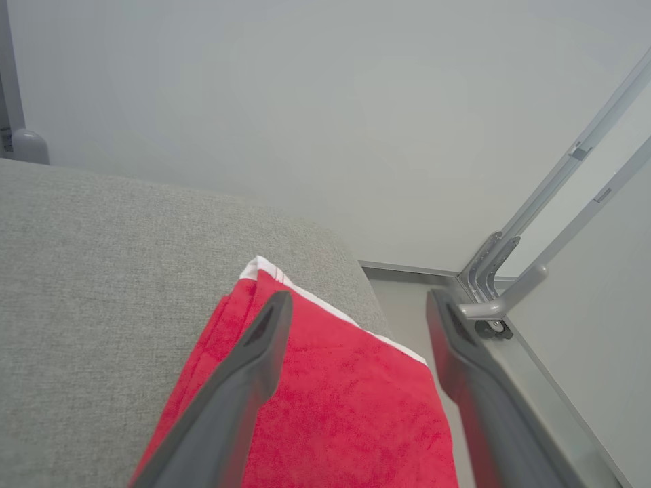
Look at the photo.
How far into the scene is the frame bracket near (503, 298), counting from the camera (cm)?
I'd say 77.7 cm.
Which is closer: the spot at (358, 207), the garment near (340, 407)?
It looks like the garment near (340, 407) is nearer.
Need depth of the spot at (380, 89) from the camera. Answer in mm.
Looks like 545 mm.
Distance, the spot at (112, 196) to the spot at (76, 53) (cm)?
Roughly 31.7 cm in a straight line.
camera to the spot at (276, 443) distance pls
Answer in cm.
10.9 cm or so.
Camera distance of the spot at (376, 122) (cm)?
It's 57.7 cm away.
